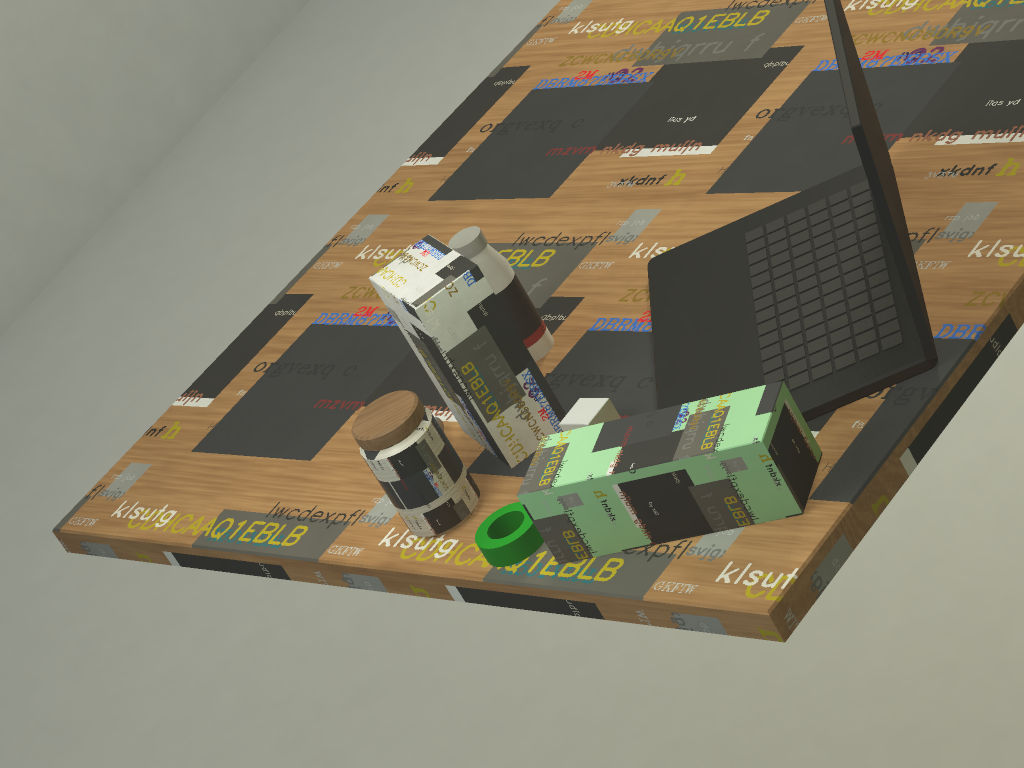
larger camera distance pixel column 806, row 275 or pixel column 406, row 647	pixel column 406, row 647
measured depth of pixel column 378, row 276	2.30 metres
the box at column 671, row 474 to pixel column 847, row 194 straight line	0.41 metres
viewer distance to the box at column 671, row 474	2.07 metres
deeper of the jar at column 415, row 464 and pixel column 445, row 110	pixel column 445, row 110
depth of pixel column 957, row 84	2.46 metres
